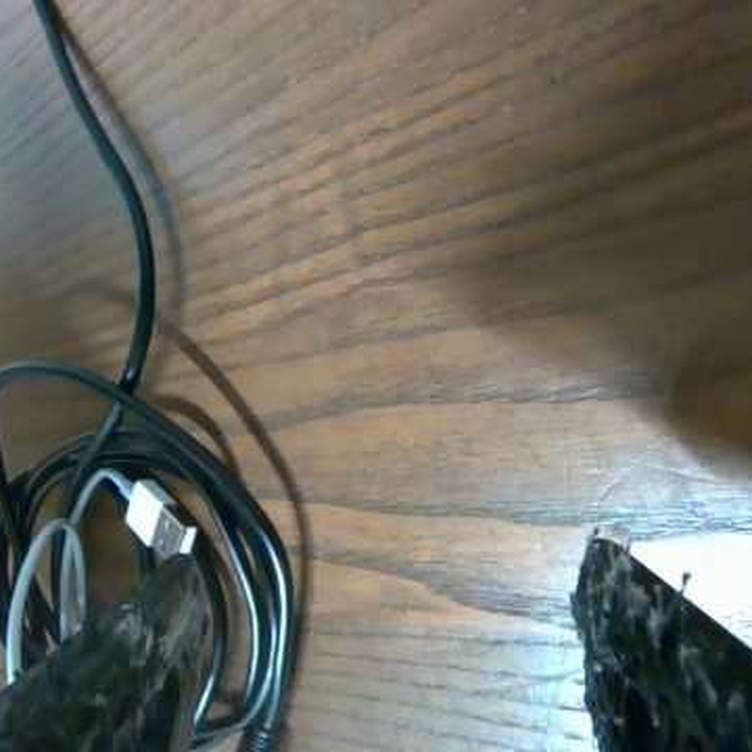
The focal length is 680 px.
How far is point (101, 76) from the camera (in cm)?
19.7
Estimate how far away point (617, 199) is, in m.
0.12
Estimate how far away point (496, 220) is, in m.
0.13
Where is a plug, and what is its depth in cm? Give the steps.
Pixel: (163, 533)
Edges: (131, 494), (189, 551)
Size in the image = √((189 − 131)² + (551 − 494)²) = 81 px
Actual size ≈ 2.3 cm
Depth = focal length × actual size / size in the image = 680 × 2.3 / 81 = 19.3 cm
